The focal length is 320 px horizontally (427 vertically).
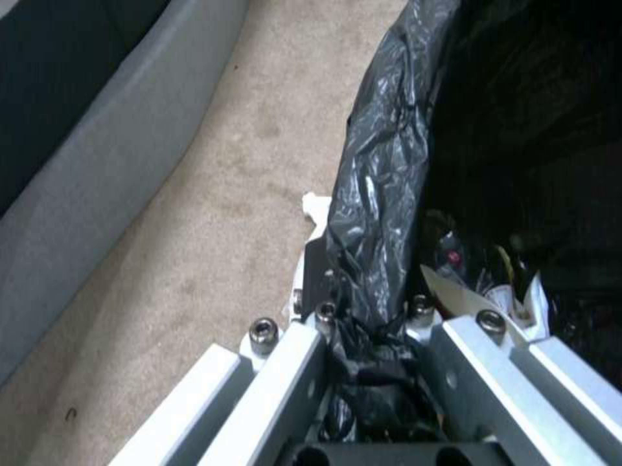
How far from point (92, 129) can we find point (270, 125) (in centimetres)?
35.0

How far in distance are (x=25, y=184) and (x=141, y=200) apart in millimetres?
218

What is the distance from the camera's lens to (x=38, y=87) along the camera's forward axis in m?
0.415

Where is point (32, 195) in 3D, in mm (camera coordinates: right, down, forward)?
(-395, -46, 450)

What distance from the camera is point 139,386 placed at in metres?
0.483

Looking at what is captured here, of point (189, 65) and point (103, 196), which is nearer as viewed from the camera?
point (103, 196)

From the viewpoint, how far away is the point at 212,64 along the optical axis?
2.588ft

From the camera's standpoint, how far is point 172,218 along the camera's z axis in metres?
0.639

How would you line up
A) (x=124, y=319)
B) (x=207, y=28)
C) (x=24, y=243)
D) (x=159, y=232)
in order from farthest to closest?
(x=207, y=28) → (x=159, y=232) → (x=124, y=319) → (x=24, y=243)

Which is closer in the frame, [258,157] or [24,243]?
[24,243]

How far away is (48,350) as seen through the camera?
1.748 feet

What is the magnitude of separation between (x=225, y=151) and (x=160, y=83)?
0.538 feet

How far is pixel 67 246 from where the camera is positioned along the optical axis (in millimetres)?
528

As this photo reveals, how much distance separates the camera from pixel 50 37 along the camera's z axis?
417 millimetres

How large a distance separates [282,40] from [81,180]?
1.970 feet

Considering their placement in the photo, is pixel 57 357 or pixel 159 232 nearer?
pixel 57 357

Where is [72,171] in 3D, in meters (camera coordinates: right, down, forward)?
(-0.371, -0.079, 0.494)

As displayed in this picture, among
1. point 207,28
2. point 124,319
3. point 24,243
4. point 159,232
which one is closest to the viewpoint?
point 24,243

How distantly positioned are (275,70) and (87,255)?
539 mm

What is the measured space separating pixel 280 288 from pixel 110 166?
34.1 centimetres

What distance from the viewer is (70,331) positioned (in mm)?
544

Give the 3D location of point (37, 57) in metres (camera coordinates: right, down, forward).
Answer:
(-0.350, -0.175, 0.406)

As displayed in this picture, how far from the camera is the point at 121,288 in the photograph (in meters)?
0.573
